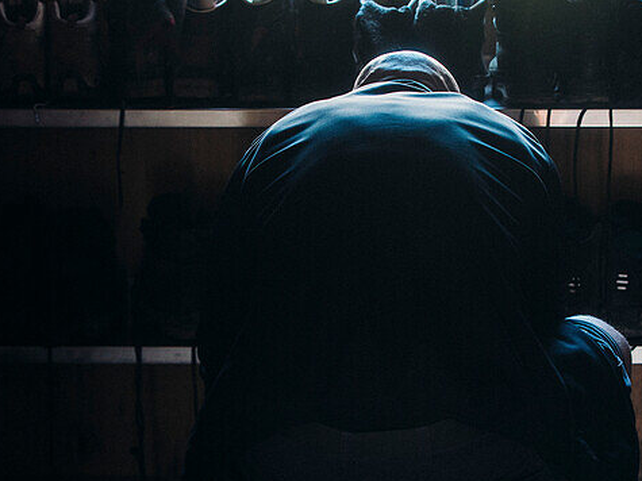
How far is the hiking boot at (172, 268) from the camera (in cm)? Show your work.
Edge pixels: (179, 193), (163, 343)
Physical size ≈ 34.4 cm
Size in the image = sqrt((179 - 163)^2 + (343 - 193)^2) = 151 px
Focal length ≈ 1580 px
Distance = focal length * physical size / size in the image = 1580 * 34.4 / 151 = 359.9 cm
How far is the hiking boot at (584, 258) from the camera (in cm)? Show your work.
Edge pixels: (586, 207), (584, 314)
Physical size ≈ 24.3 cm
Size in the image = sqrt((586 - 584)^2 + (314 - 207)^2) = 107 px
Distance = focal length * physical size / size in the image = 1580 * 24.3 / 107 = 358.8 cm
